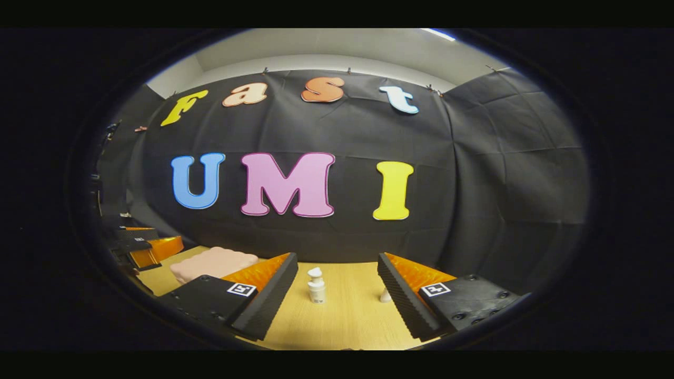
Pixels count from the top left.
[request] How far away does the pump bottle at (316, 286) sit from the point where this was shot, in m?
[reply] 0.335 metres
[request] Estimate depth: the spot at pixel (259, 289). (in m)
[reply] 0.073 metres
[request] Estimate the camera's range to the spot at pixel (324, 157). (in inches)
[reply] 21.0 inches
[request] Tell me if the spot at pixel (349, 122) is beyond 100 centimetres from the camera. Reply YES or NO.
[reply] NO
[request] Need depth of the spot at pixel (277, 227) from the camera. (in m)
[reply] 0.579 metres
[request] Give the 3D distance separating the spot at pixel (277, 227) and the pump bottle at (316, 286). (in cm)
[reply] 32.7 centimetres
